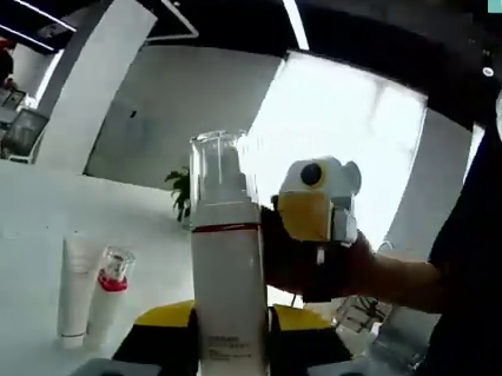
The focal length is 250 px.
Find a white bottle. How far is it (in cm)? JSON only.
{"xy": [226, 249], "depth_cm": 10.1}
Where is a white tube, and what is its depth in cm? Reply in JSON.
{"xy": [83, 251], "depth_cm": 24.0}
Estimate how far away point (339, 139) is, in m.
2.319
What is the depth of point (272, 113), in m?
2.671
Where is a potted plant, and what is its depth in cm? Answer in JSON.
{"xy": [179, 176], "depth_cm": 112.6}
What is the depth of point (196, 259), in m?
0.105
